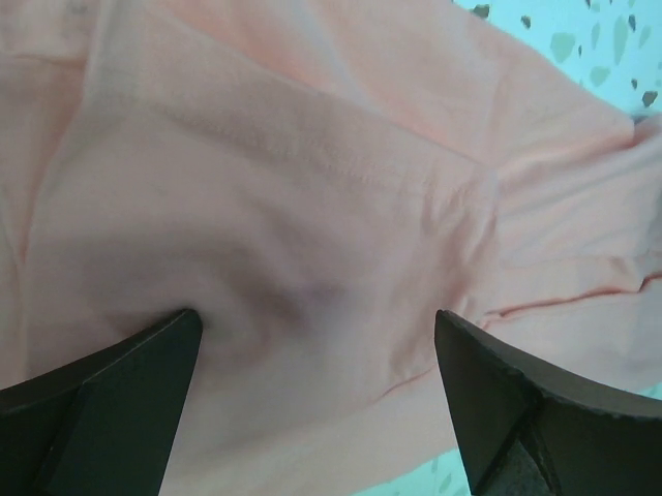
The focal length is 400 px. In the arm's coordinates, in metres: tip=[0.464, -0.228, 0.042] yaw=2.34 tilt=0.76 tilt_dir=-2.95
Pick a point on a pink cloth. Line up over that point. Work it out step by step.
Pink cloth: pixel (318, 173)
Going straight down, the gripper lands at: (287, 295)
Gap right in the picture ≈ 0.015 m
Gap up in the picture ≈ 0.051 m
Picture right, in the arm's axes = (cos(yaw), sin(yaw)) = (cos(2.34), sin(2.34)) = (-0.696, 0.718)
Picture up, in the arm's axes = (-sin(yaw), cos(yaw)) = (-0.718, -0.696)
Move = gap right * picture right + gap up * picture up = 0.015 * (-0.696, 0.718) + 0.051 * (-0.718, -0.696) = (-0.047, -0.025) m
Target = tip + move = (0.464, -0.228) + (-0.047, -0.025) = (0.417, -0.253) m
Length of the move = sqrt((-0.047)^2 + (-0.025)^2) = 0.053 m
Lined up already (within 0.02 m)? 0.053 >= 0.02, so no
